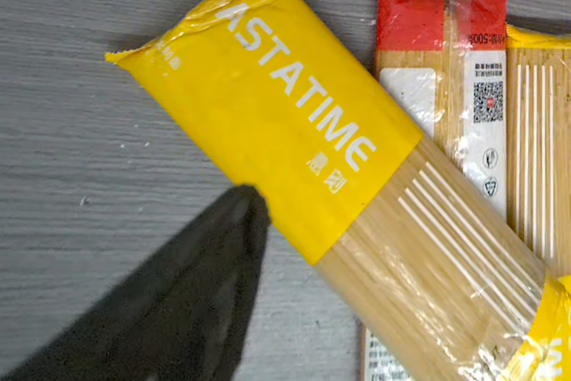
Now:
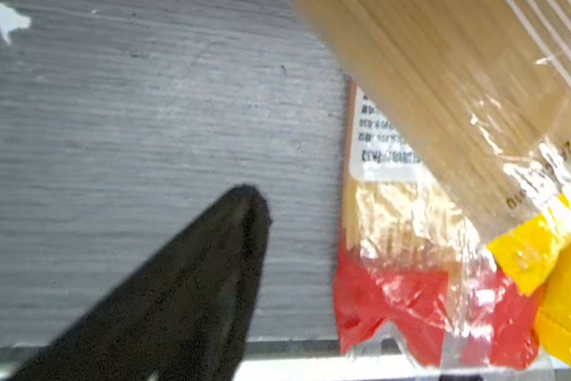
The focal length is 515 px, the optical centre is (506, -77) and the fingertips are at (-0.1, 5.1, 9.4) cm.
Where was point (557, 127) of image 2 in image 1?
[488, 337]
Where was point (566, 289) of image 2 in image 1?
out of view
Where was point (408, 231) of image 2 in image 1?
out of view
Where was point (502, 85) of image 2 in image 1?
[453, 315]
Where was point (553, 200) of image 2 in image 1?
out of view
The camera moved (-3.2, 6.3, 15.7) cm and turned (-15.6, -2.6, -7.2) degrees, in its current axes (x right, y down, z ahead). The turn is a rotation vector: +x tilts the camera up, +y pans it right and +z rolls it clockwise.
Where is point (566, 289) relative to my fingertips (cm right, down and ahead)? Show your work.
Match in image 1: out of view, so can't triangulate
Depth: about 20.8 cm
Right of the camera: about 2.4 cm
Down from the camera: about 13.9 cm
From the fingertips = (right, down, depth) - fingertips = (2.4, 13.9, 20.8) - (-0.1, 5.1, 9.4) = (2.5, 8.8, 11.4) cm
Between the fingers? no
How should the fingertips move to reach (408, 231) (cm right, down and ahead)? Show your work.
Match in image 1: out of view, so can't triangulate
Depth: about 18.3 cm
Right of the camera: about -3.5 cm
Down from the camera: about 10.3 cm
From the fingertips = (right, down, depth) - fingertips = (-3.5, 10.3, 18.3) - (-0.1, 5.1, 9.4) = (-3.4, 5.2, 8.9) cm
Between the fingers? no
